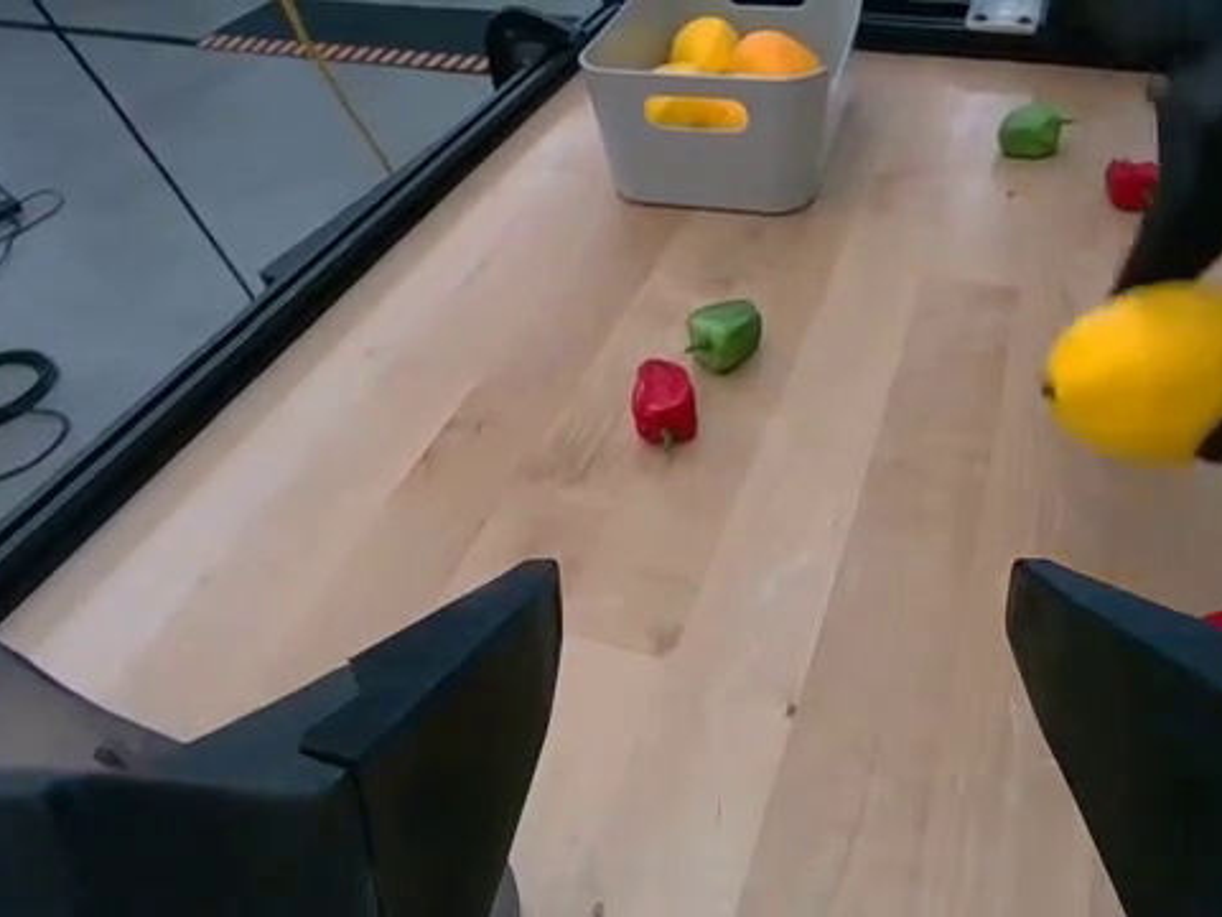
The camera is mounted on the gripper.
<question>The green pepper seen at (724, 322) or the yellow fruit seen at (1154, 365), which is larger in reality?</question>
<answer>yellow fruit</answer>
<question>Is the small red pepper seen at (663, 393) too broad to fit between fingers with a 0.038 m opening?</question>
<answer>No</answer>
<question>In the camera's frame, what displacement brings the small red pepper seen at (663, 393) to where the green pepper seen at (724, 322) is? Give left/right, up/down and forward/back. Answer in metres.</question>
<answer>right 0.026, up 0.036 and forward 0.030</answer>
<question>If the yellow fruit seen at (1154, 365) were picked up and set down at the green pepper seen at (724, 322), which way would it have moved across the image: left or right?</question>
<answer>left</answer>
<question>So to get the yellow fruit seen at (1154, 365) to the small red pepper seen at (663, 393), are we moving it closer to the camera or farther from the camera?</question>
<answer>farther</answer>
